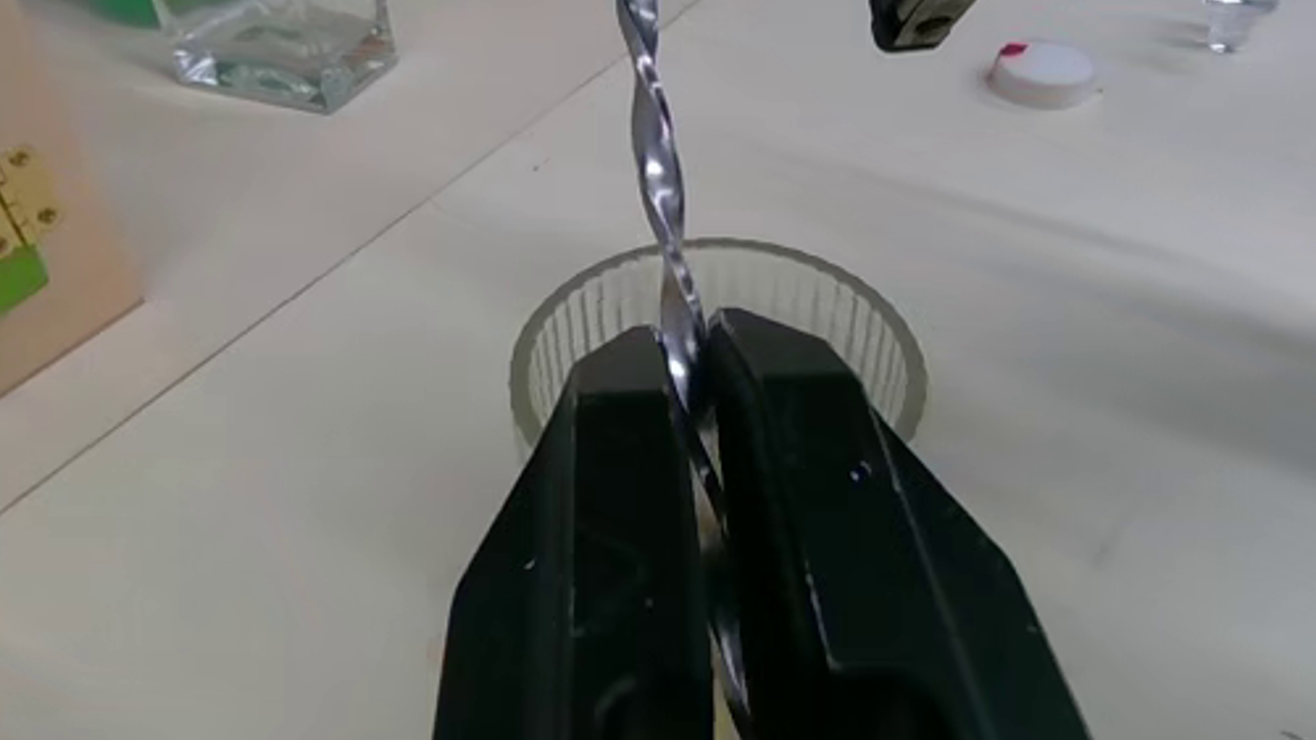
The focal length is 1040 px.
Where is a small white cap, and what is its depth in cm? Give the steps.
Position in the image: (1035, 75)
Opposite edges: (988, 76), (1093, 76)
Apparent span = 1093 - 988 = 105 px
Actual span: about 3.9 cm
Depth = focal length * actual span / apparent span = 1040 * 3.9 / 105 = 38.6 cm
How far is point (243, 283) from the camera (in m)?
0.350
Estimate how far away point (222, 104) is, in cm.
44.7
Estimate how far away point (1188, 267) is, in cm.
32.1
